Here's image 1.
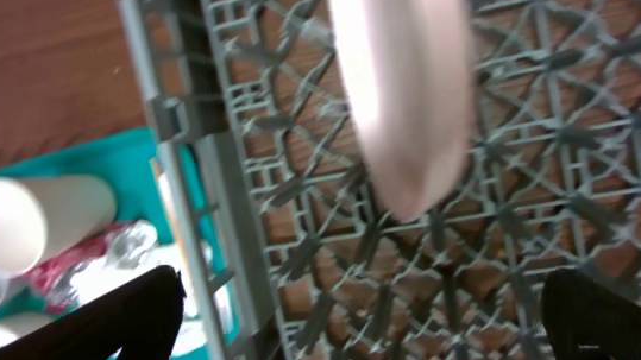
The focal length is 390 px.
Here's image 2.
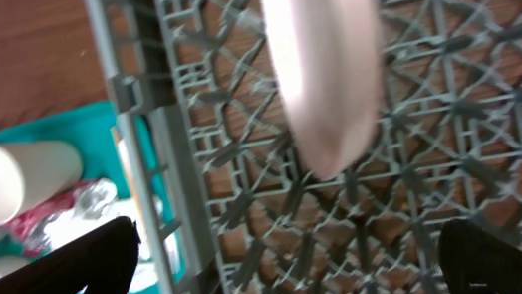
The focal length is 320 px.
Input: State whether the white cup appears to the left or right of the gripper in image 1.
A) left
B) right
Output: A
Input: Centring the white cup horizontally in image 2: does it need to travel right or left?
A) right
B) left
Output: A
